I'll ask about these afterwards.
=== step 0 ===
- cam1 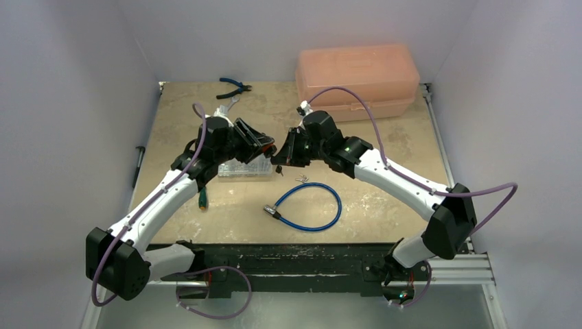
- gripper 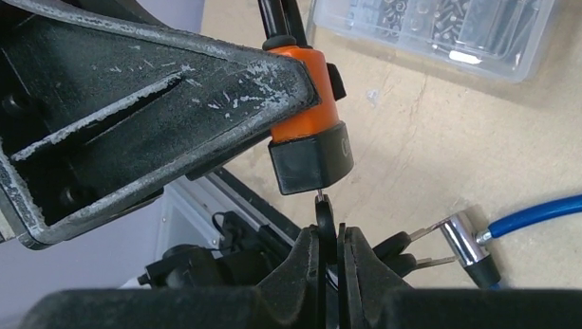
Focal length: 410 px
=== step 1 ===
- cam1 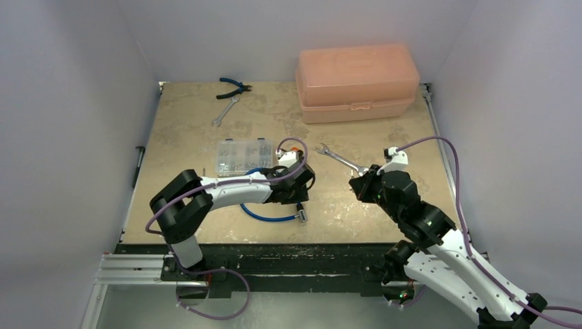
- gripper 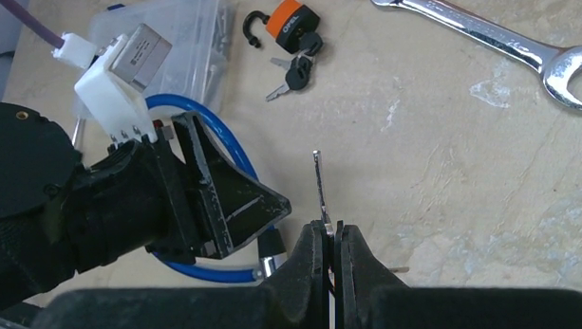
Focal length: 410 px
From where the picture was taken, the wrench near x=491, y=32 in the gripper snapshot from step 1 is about 12.0 inches away.
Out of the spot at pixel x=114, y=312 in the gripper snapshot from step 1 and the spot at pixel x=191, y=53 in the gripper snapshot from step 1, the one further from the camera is the spot at pixel x=191, y=53 in the gripper snapshot from step 1.
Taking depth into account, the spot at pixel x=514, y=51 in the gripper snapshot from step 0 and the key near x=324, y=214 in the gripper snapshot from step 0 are 7.8 inches apart.
